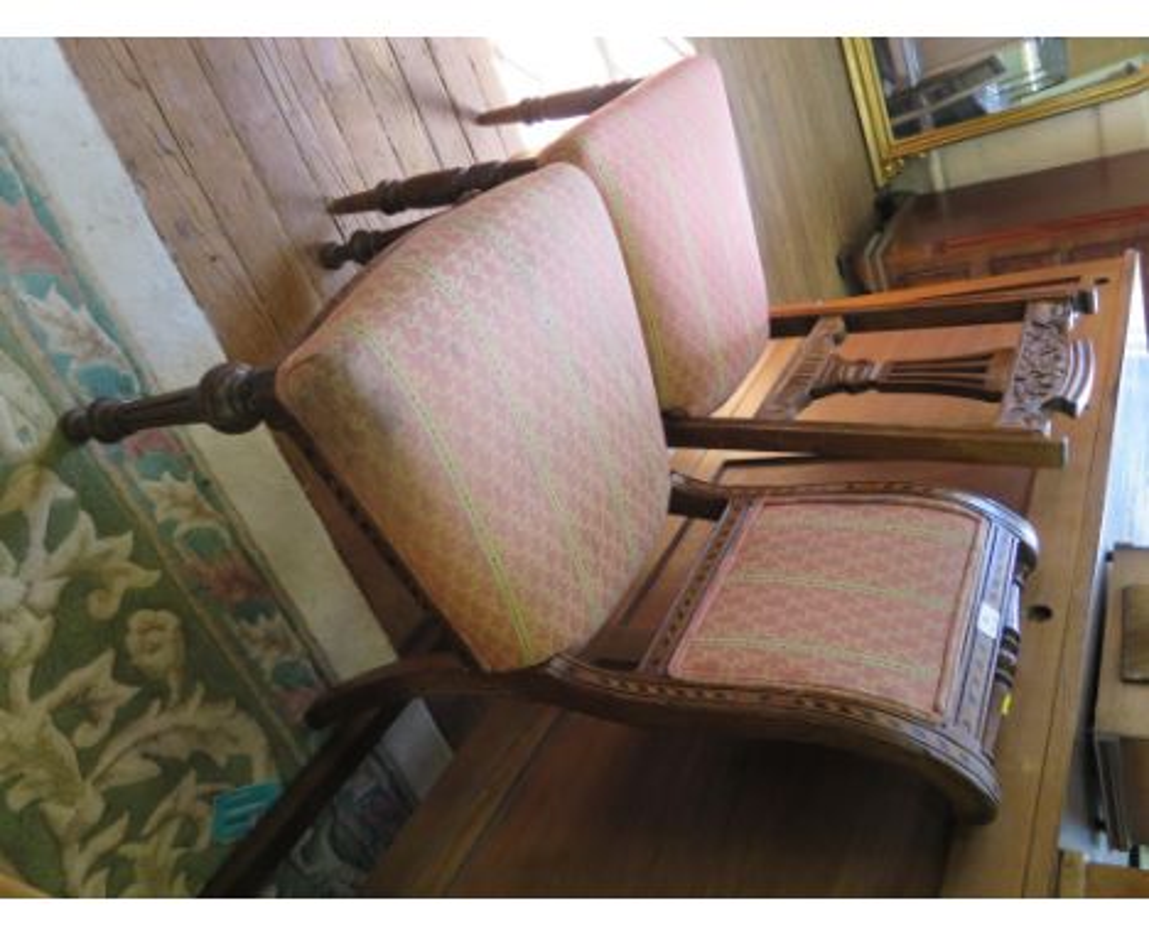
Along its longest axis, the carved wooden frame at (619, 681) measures 3.1 ft.
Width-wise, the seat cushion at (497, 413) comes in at 1.4 ft.
